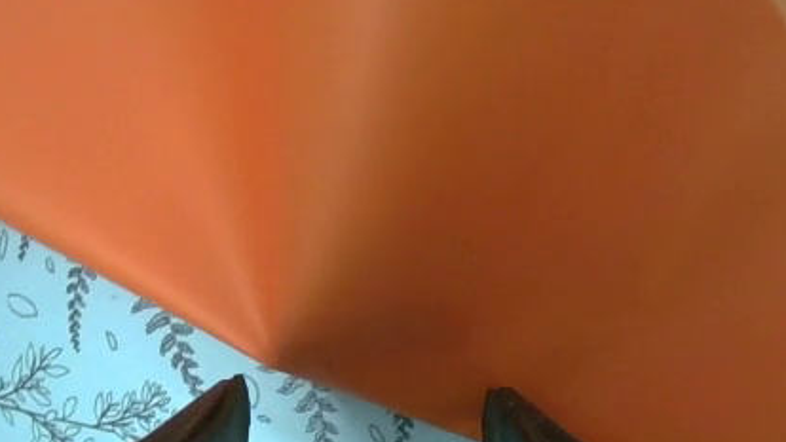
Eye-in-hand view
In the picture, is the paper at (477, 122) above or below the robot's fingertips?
Above
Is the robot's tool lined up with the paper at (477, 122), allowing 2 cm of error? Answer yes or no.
No
